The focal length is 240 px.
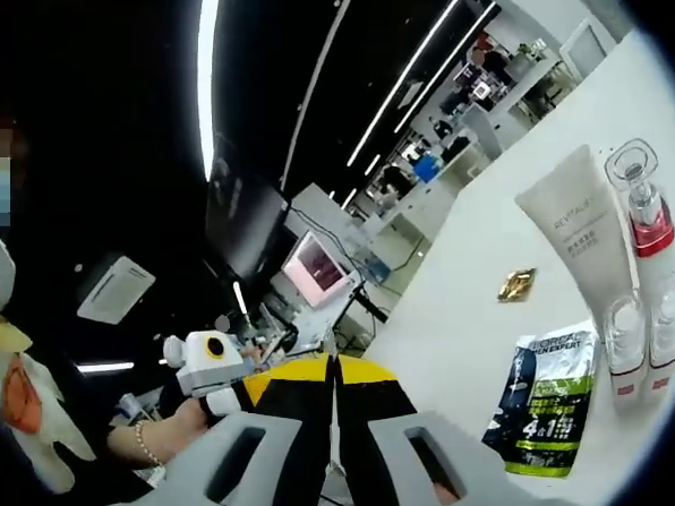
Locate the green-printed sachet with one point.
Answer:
[547,400]

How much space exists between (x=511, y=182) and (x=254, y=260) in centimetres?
94.6

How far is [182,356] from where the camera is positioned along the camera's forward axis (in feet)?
0.683

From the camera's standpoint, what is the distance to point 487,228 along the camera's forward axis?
0.537 metres

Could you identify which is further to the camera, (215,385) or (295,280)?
(295,280)

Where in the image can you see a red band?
(656, 245)

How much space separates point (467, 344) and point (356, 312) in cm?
178.9

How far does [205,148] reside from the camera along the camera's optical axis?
1827mm

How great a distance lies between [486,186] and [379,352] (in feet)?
2.295

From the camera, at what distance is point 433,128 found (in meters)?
4.636

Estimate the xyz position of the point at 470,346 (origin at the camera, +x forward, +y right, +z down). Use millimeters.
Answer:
(304, 202, 143)

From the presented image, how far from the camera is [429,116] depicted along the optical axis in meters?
4.515

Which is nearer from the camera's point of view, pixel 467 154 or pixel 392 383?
pixel 392 383

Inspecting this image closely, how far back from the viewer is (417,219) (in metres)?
2.920

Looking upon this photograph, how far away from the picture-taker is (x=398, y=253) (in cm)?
382.2

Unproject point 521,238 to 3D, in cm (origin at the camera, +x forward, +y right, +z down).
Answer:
(36.5, 35.7, -2.8)

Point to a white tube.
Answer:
[579,241]

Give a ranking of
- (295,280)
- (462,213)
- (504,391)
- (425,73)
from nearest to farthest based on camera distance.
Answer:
(504,391) < (462,213) < (295,280) < (425,73)

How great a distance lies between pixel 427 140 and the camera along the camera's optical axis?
4917 mm

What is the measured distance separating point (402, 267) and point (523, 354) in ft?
12.159
